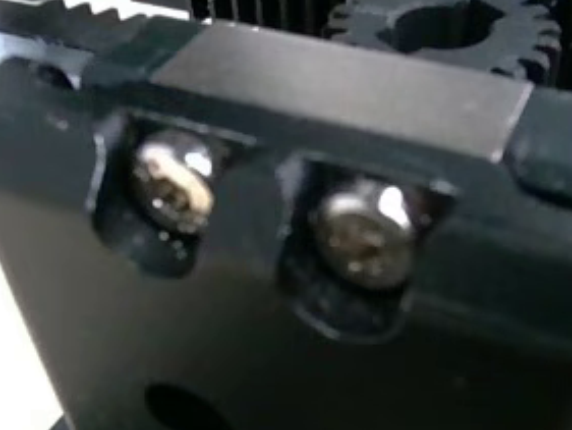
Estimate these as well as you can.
- What is the depth value of the spot at (x=497, y=54)? Measure in centimetres.
- It's about 5.6 cm away.
- How far into the scene is the spot at (x=94, y=286), counting from the camera? Measure in centimetres.
- It's about 5.2 cm away.
- From the camera, how far is the spot at (x=153, y=341)? Measure in centimetres.
- 5.2 cm, roughly.
- what is distance of the spot at (x=463, y=3) to the camera
Measure in centimetres.
- I'd say 6.3 cm.
- depth of the spot at (x=473, y=23)
Measure in centimetres.
- 6.4 cm from the camera.
- Estimate the camera's range to the spot at (x=483, y=5). Measure in centimetres.
- I'd say 6.2 cm.
- Calculate the distance from the spot at (x=153, y=341) to the spot at (x=473, y=23). Measure in centimetres.
- The distance is about 3.5 cm.
